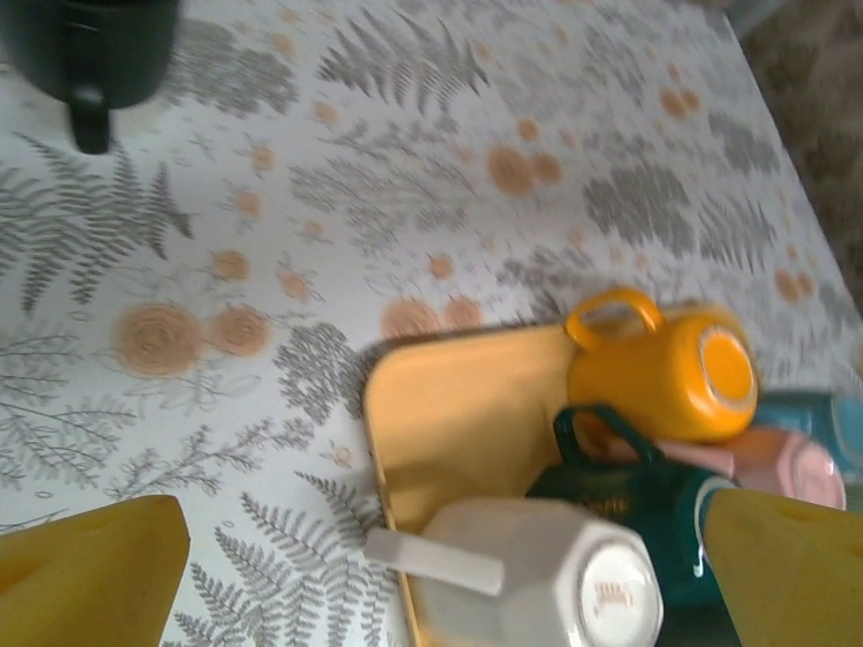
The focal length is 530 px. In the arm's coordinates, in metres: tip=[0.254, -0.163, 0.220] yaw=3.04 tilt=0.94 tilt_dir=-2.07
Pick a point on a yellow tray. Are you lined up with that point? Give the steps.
Yellow tray: pixel (459, 403)
Going straight down, the gripper lands at: (255, 533)
Gap right in the image ~ 0.115 m
Gap up in the image ~ 0.077 m
Image right, in the arm's axes = (cos(yaw), sin(yaw)) = (cos(3.04), sin(3.04)) = (-0.995, 0.101)
Image up, in the arm's axes = (-sin(yaw), cos(yaw)) = (-0.101, -0.995)
Move = gap right * image right + gap up * image up = 0.115 * (-0.995, 0.101) + 0.077 * (-0.101, -0.995) = (-0.122, -0.065) m
Target = tip + move = (0.254, -0.163) + (-0.122, -0.065) = (0.132, -0.228) m
Length of the move = sqrt((-0.122)**2 + (-0.065)**2) = 0.138 m
Lined up (within 0.02 m)? 0.138 >= 0.02, so no
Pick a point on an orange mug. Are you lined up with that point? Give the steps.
Orange mug: pixel (662, 371)
Going straight down, the gripper lands at: (255, 533)
Gap right in the image ~ 0.207 m
Gap up in the image ~ 0.087 m
Image right, in the arm's axes = (cos(yaw), sin(yaw)) = (cos(3.04), sin(3.04)) = (-0.995, 0.101)
Image up, in the arm's axes = (-sin(yaw), cos(yaw)) = (-0.101, -0.995)
Move = gap right * image right + gap up * image up = 0.207 * (-0.995, 0.101) + 0.087 * (-0.101, -0.995) = (-0.215, -0.066) m
Target = tip + move = (0.254, -0.163) + (-0.215, -0.066) = (0.039, -0.229) m
Length of the move = sqrt((-0.215)**2 + (-0.066)**2) = 0.225 m
Lined up (within 0.02 m)? 0.225 >= 0.02, so no
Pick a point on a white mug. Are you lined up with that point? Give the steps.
White mug: pixel (540, 573)
Going straight down, the gripper lands at: (255, 533)
Gap right in the image ~ 0.096 m
Gap up in the image ~ -0.016 m
Image right, in the arm's axes = (cos(yaw), sin(yaw)) = (cos(3.04), sin(3.04)) = (-0.995, 0.101)
Image up, in the arm's axes = (-sin(yaw), cos(yaw)) = (-0.101, -0.995)
Move = gap right * image right + gap up * image up = 0.096 * (-0.995, 0.101) + (-0.016) * (-0.101, -0.995) = (-0.094, 0.026) m
Target = tip + move = (0.254, -0.163) + (-0.094, 0.026) = (0.160, -0.137) m
Length of the move = sqrt((-0.094)**2 + 0.026**2) = 0.098 m
Lined up (within 0.02 m)? 0.098 >= 0.02, so no
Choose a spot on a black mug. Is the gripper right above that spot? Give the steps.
Black mug: pixel (96, 47)
Going straight down, the gripper lands at: (255, 533)
Gap right in the image ~ -0.100 m
Gap up in the image ~ 0.184 m
Image right, in the arm's axes = (cos(yaw), sin(yaw)) = (cos(3.04), sin(3.04)) = (-0.995, 0.101)
Image up, in the arm's axes = (-sin(yaw), cos(yaw)) = (-0.101, -0.995)
Move = gap right * image right + gap up * image up = -0.100 * (-0.995, 0.101) + 0.184 * (-0.101, -0.995) = (0.081, -0.193) m
Target = tip + move = (0.254, -0.163) + (0.081, -0.193) = (0.335, -0.356) m
Length of the move = sqrt(0.081**2 + (-0.193)**2) = 0.209 m
Lined up (within 0.02 m)? 0.209 >= 0.02, so no
